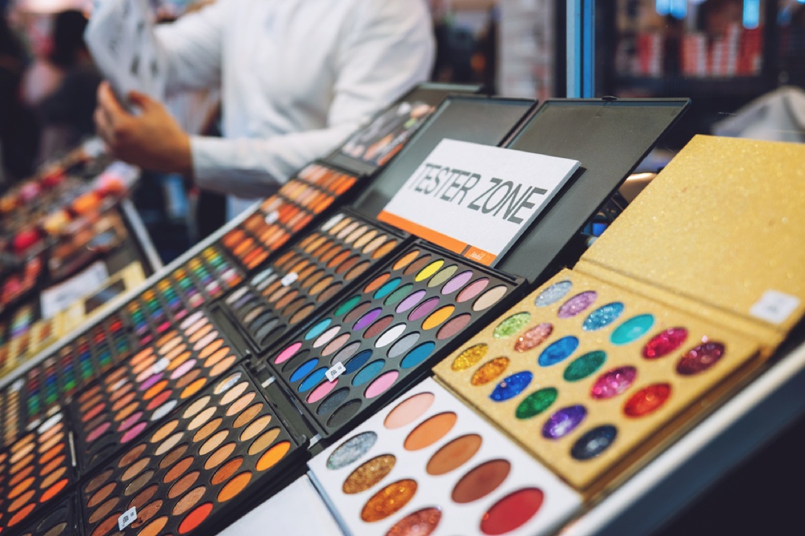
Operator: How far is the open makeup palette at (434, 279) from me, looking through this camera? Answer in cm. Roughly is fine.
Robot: 57
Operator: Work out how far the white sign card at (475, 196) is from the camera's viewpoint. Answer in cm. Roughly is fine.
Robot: 60
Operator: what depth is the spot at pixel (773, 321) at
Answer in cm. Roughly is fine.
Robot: 43
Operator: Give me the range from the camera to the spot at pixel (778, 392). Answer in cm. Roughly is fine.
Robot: 41
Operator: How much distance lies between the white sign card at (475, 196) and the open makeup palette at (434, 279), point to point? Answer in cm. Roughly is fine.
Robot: 7
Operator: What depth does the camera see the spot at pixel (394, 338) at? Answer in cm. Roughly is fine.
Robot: 55
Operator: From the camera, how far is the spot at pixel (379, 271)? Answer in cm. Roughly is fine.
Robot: 62
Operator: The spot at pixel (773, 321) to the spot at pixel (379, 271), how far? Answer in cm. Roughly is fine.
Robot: 27
